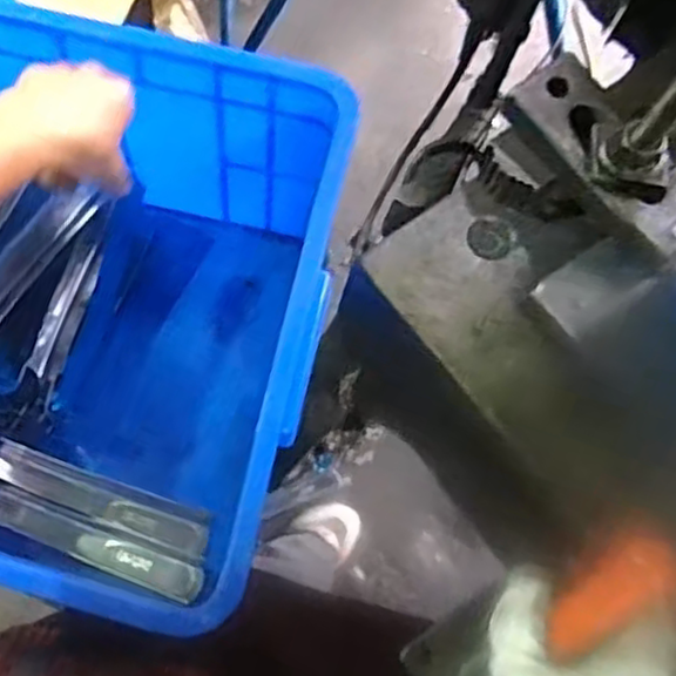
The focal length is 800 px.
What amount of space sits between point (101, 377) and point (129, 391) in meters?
0.025

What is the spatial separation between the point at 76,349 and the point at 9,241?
0.096m

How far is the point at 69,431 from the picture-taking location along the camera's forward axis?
0.608 m

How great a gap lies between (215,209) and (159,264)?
7.1cm

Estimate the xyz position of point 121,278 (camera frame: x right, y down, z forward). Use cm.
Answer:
(-17.6, -4.7, 62.7)

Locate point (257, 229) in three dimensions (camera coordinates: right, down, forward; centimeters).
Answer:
(-7.3, -9.2, 69.5)

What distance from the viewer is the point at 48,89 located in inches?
17.76

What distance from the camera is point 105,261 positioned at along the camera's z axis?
0.612 m

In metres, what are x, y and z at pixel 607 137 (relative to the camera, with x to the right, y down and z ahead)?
(0.154, -0.116, 0.514)

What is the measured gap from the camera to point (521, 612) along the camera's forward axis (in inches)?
14.67

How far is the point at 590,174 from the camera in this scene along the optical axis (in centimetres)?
51.0

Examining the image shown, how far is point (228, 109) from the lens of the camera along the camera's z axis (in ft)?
1.817

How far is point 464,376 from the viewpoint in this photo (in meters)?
0.516

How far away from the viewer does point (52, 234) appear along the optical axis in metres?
0.574

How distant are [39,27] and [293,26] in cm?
131.6

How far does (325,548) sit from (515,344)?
748 millimetres

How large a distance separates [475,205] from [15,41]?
33.0 cm

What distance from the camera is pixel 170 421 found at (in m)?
0.637
